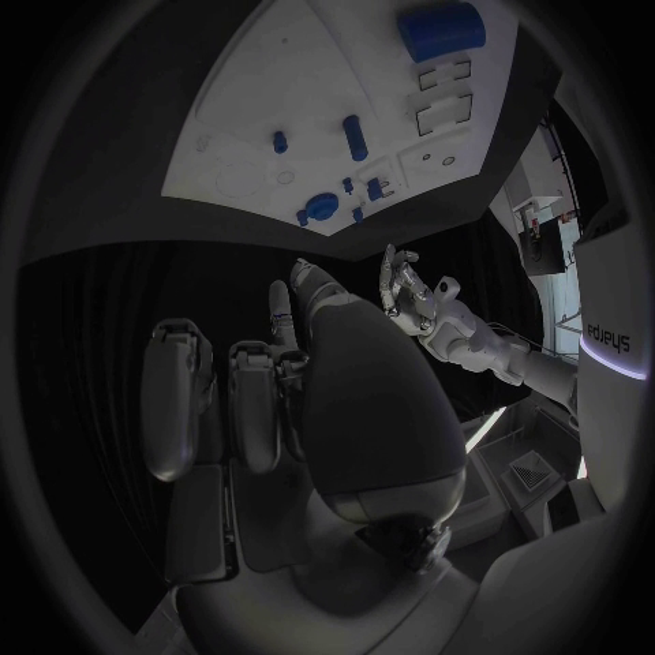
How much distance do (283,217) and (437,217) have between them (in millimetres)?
459

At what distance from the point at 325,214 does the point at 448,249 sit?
1.026 meters

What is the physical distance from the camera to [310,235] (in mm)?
436

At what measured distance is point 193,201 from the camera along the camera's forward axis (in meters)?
0.194

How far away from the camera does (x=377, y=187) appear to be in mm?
253

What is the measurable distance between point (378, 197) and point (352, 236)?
25.5 centimetres

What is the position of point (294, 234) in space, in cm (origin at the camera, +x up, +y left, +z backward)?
(17.3, 6.6, -40.1)

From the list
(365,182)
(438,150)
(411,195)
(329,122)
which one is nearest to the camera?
(329,122)

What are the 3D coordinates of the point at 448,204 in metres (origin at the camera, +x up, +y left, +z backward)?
(0.260, -0.331, -0.375)

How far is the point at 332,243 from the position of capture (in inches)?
20.58

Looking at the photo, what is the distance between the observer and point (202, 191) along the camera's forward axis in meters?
0.183

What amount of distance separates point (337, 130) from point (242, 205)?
170 mm

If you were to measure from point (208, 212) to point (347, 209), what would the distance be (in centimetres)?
26.5

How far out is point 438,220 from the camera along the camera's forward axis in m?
0.476

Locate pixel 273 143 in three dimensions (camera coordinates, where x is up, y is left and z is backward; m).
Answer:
(0.144, 0.048, -0.142)

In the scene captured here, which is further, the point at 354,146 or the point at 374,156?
the point at 374,156

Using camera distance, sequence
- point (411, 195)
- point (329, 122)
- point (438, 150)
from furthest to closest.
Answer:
point (411, 195) > point (438, 150) > point (329, 122)

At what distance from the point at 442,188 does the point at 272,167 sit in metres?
0.356

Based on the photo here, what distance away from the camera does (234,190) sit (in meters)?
0.207

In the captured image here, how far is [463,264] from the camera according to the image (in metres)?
0.945

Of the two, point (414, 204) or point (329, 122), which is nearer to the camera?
point (329, 122)

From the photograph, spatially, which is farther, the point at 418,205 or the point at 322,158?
the point at 418,205

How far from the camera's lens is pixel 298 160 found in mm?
184
